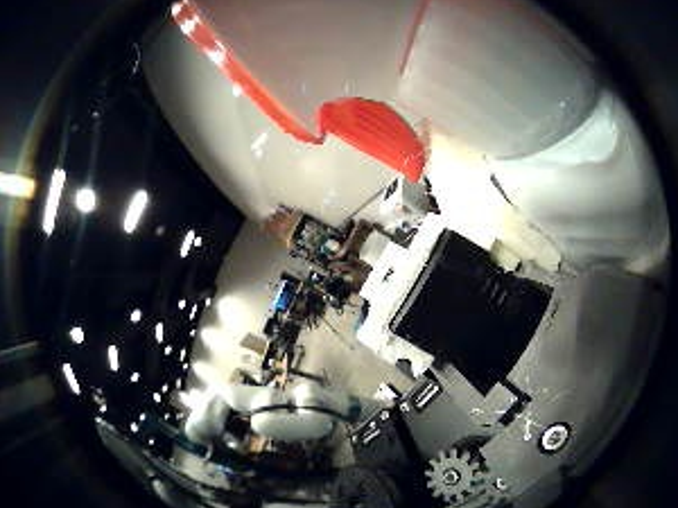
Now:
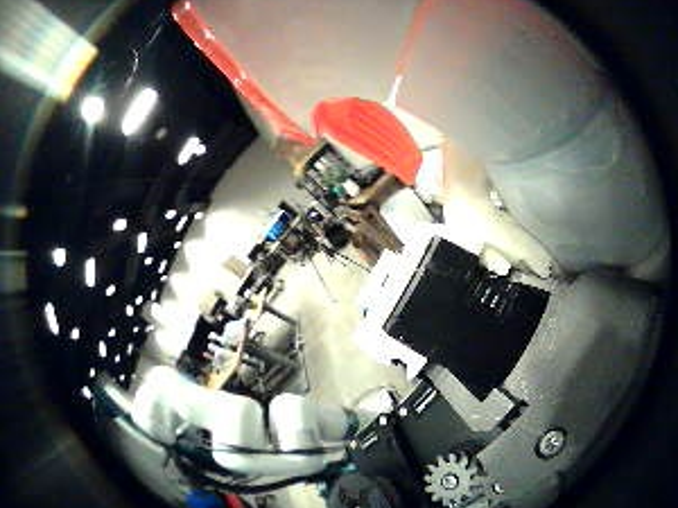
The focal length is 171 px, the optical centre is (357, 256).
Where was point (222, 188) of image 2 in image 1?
[224, 274]
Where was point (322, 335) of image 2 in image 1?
[348, 382]
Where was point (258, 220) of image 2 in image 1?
[265, 295]
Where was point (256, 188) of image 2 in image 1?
[256, 267]
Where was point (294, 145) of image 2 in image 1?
[280, 223]
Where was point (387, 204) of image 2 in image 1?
[363, 249]
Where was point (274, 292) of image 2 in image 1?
[297, 358]
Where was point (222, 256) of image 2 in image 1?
[239, 336]
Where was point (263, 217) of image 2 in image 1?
[268, 292]
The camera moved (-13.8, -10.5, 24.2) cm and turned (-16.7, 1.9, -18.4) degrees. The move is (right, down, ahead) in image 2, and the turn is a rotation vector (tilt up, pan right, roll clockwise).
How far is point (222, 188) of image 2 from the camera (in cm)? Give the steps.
Match in image 1: (224, 274)
Lens distortion: too large to triangulate
Depth by eye ~ 463.0 cm
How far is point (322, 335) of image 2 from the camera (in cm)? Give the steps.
Match in image 1: (348, 382)
Lens distortion: too large to triangulate
Depth by eye ~ 199.4 cm
